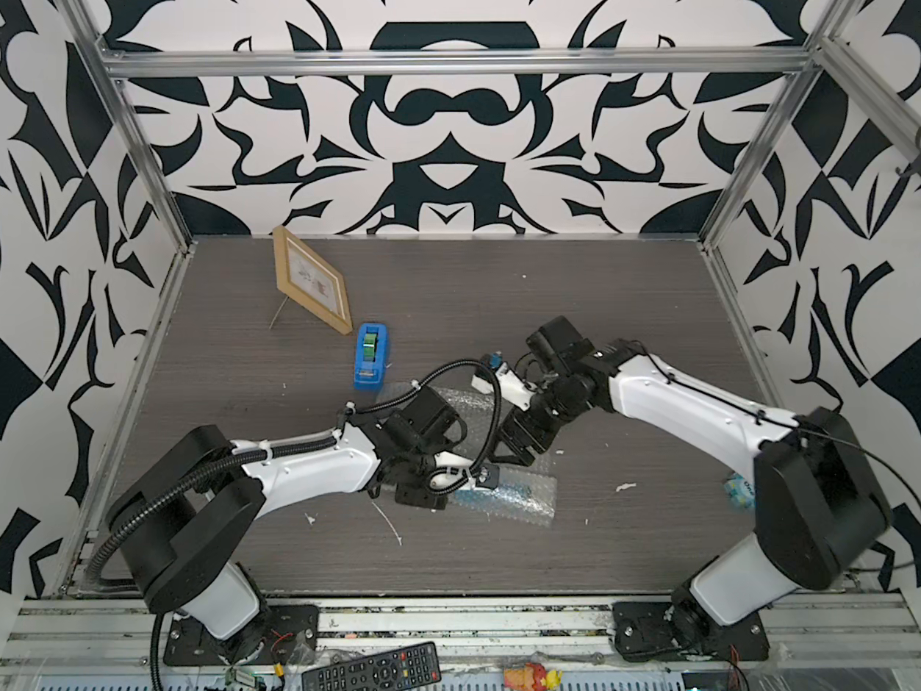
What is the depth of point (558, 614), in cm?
78.1
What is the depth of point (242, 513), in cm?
44.2
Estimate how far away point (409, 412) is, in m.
0.706
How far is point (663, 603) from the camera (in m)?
0.774
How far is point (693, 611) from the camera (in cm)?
66.8
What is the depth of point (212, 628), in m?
0.611
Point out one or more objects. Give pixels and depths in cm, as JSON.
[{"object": "black remote control", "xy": [390, 670], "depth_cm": 71.7}, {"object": "wooden picture frame", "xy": [305, 276], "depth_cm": 102.2}]
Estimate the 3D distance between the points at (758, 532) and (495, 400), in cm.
32.8
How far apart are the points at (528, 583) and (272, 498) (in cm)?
49.1
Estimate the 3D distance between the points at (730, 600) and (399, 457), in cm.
39.3
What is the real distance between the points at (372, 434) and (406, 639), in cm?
33.0
